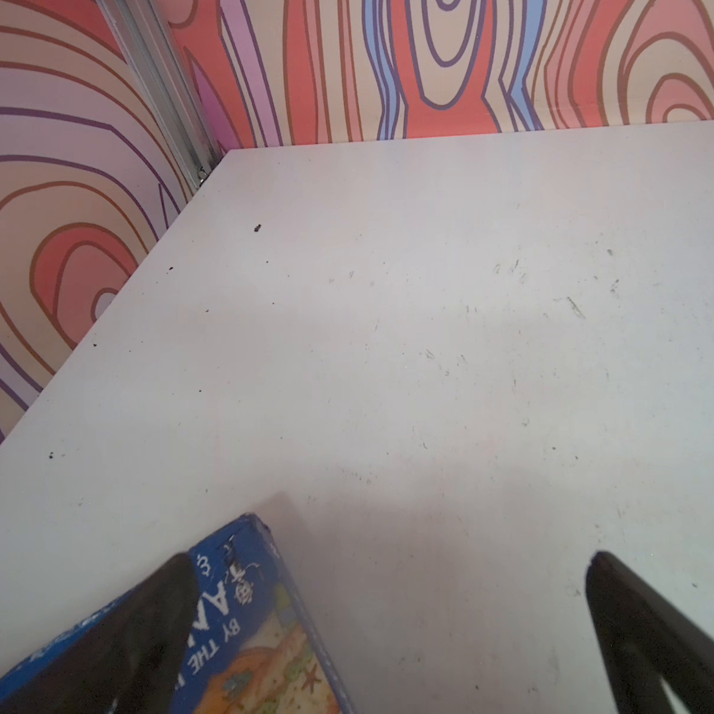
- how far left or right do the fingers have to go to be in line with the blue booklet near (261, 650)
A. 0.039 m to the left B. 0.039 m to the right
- A.
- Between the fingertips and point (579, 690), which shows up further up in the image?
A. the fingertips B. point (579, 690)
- A.
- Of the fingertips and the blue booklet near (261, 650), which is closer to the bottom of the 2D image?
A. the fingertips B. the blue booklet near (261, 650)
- B.
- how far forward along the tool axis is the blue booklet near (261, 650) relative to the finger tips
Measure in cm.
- 0.7 cm
